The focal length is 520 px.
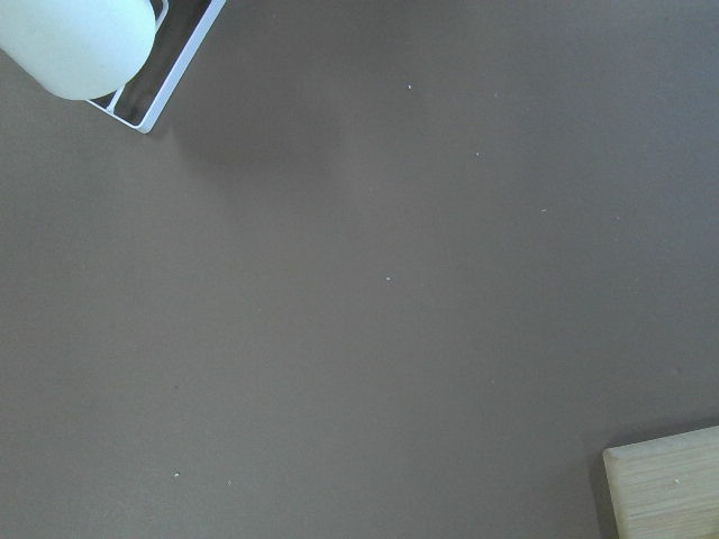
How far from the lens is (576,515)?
36.4cm

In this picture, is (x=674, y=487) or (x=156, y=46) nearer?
(x=674, y=487)

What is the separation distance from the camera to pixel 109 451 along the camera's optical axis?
37.5 cm

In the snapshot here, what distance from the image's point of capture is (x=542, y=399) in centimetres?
36.4

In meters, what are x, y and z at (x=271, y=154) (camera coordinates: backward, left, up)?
(-0.370, 0.063, 0.084)

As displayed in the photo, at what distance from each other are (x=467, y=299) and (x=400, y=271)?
0.051 metres

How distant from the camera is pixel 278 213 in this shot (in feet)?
1.215

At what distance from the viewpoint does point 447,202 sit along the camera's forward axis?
0.366m

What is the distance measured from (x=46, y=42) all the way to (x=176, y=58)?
134mm

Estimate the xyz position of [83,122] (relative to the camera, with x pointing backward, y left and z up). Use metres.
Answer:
(-0.375, 0.198, 0.108)

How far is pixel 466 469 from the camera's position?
36.7 cm

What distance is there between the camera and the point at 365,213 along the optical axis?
1.207 feet

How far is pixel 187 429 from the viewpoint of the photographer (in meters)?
0.373

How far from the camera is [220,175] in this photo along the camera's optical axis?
37.2 centimetres

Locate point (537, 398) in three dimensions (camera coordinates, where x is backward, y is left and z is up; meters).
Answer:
(-0.365, -0.124, -0.088)

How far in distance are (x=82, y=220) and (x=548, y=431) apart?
1.191ft

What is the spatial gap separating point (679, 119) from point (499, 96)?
125mm

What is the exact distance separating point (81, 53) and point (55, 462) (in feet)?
0.937

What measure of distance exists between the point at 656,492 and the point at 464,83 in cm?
30.5
